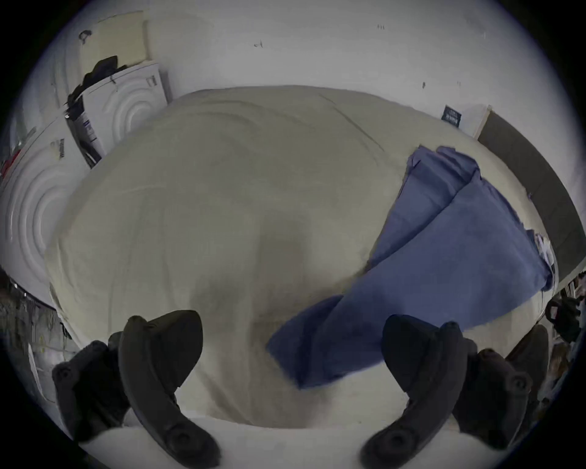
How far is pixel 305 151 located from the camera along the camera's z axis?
242 millimetres

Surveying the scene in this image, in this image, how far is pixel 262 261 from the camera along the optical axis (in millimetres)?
148

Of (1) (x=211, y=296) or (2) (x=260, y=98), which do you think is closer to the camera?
(1) (x=211, y=296)

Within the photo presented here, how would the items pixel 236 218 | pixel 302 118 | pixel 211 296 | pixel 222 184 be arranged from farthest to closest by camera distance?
pixel 302 118
pixel 222 184
pixel 236 218
pixel 211 296

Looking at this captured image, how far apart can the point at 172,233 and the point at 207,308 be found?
0.314 ft

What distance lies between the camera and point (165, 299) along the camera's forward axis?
12.5 cm

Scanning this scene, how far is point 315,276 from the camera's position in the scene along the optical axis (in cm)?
14.1

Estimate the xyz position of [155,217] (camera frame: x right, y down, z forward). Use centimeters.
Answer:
(-17.3, -2.2, 17.3)

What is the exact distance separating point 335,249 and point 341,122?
31.8 cm

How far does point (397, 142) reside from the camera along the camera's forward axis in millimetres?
292

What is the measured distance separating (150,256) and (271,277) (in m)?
0.14

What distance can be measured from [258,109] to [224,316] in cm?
46.3

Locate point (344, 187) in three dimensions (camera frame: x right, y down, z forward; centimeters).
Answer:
(6.2, -5.7, 20.0)

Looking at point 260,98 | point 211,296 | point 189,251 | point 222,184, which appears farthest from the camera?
point 260,98

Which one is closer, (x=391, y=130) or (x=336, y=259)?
(x=336, y=259)

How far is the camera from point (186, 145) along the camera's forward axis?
10.48 inches

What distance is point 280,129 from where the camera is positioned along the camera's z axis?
0.938 feet

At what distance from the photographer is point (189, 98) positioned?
1.928ft

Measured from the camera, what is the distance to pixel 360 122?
1.100 ft

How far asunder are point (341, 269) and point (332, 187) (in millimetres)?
103

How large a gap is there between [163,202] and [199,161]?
89mm

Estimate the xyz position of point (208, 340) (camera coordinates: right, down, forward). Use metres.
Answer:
(-0.067, 0.083, 0.110)

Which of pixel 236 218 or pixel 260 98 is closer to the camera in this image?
pixel 236 218
